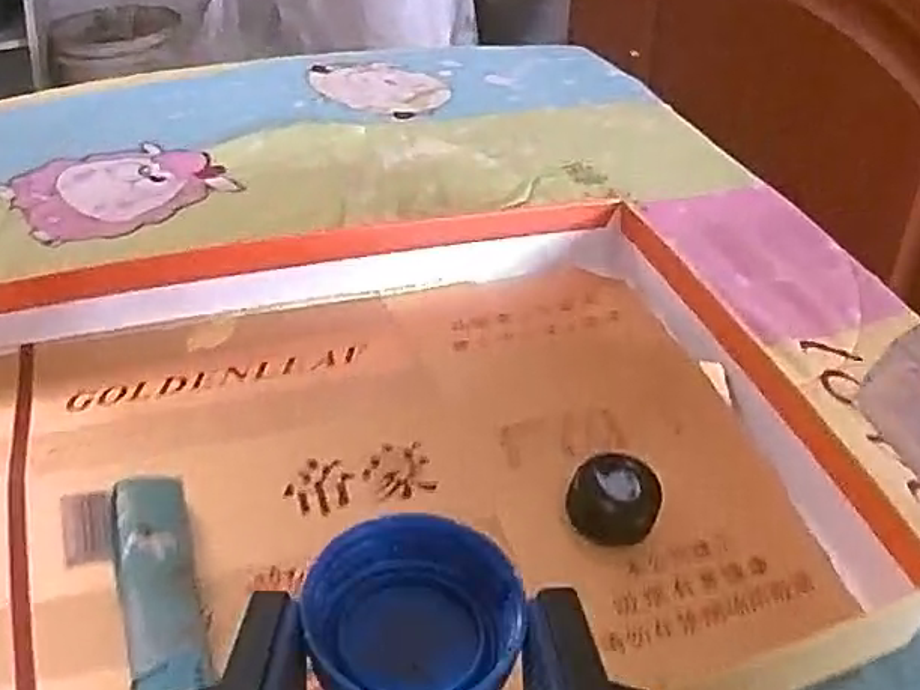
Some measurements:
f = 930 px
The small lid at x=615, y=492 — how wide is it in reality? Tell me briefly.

Best guess: 1.2 inches.

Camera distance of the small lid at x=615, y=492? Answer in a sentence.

Its depth is about 11.1 inches.

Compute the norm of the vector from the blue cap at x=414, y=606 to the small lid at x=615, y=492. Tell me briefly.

Best guess: 6.8 inches.

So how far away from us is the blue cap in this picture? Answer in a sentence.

That's 4.8 inches.

